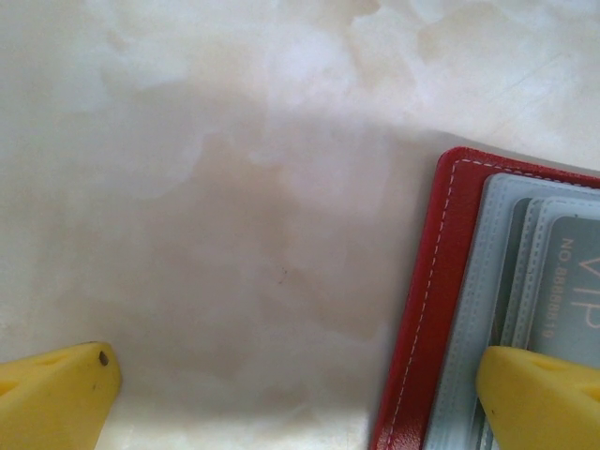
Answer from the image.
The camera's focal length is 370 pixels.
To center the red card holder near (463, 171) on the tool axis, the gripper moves 4.1 centimeters to the right and 4.5 centimeters up.
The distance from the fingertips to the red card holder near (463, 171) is 6.4 centimeters.
